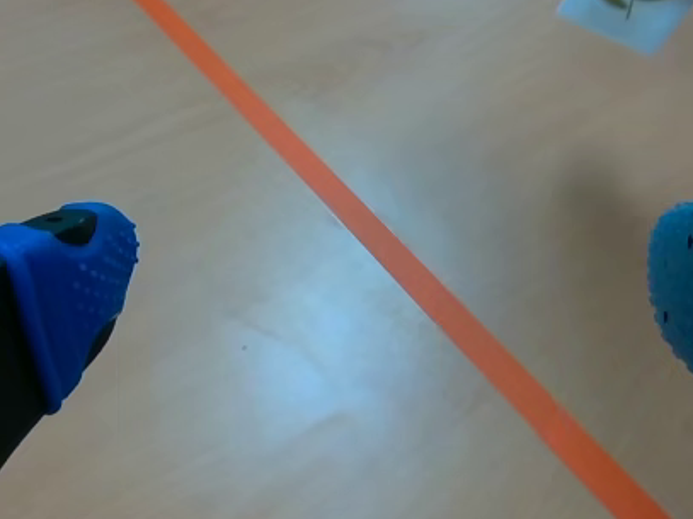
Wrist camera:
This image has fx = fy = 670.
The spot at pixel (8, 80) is 0cm above the table.
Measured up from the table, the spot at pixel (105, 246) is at 22cm.
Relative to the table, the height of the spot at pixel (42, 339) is 22cm.
